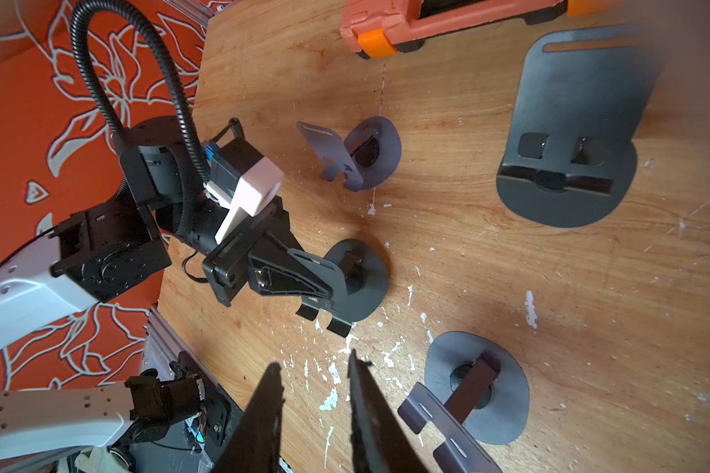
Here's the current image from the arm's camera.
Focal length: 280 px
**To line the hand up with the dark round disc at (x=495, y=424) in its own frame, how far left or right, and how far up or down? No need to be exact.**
right by 16 cm / down by 17 cm

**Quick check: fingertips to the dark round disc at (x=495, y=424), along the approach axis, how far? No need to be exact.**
8 cm

